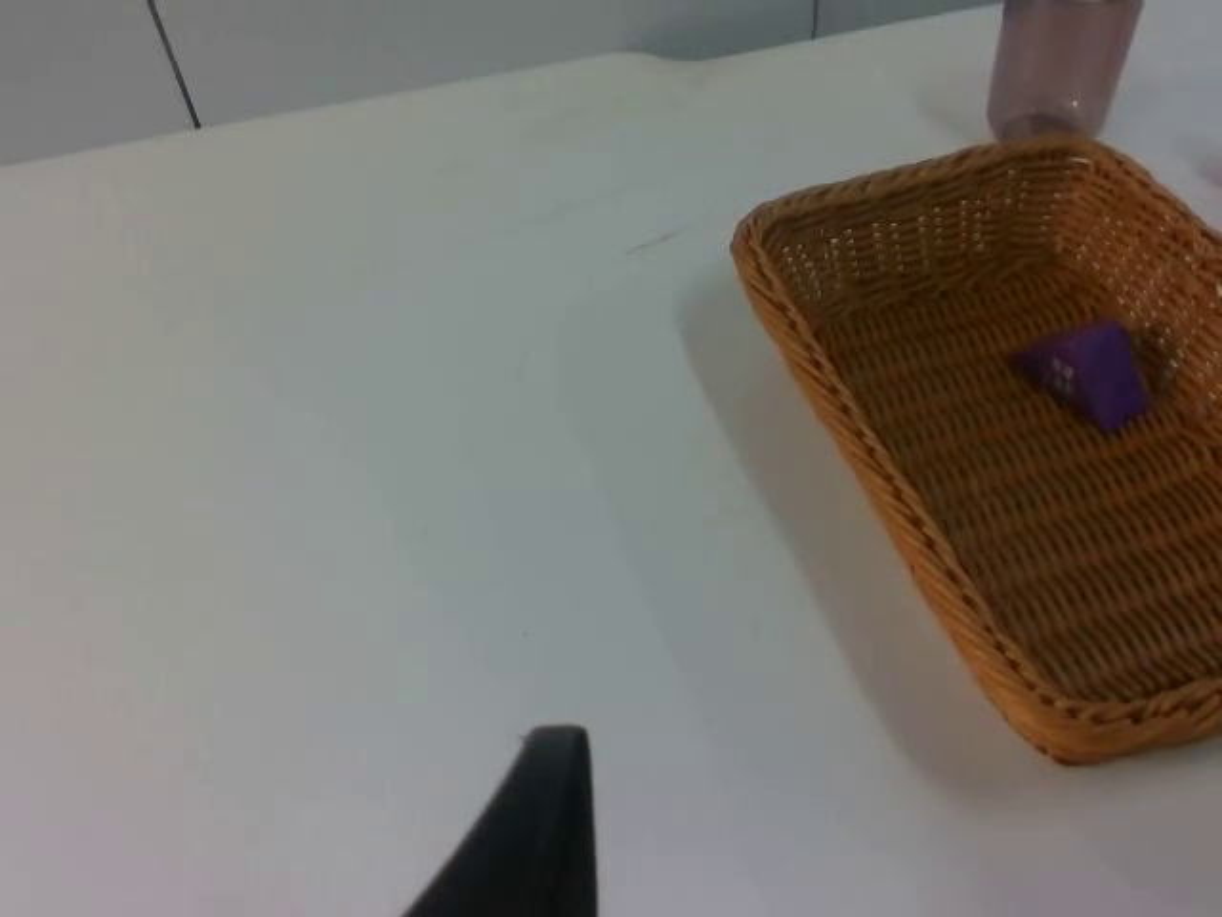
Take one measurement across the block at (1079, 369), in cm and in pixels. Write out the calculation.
True size ~ 4.6 cm
Endpoints: (1066, 332), (1102, 430)
Apparent size = sqrt((1102 - 1066)**2 + (430 - 332)**2) = 104 px
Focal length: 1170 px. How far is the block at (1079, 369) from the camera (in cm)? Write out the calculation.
Distance from the camera = focal length * true size / apparent size = 1170 * 4.6 / 104 = 51.8 cm
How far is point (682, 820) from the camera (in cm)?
41.8
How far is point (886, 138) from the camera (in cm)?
69.2
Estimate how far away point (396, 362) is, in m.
0.585
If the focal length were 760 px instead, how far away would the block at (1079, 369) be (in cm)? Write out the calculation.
Distance from the camera = focal length * true size / apparent size = 760 * 4.6 / 104 = 33.6 cm
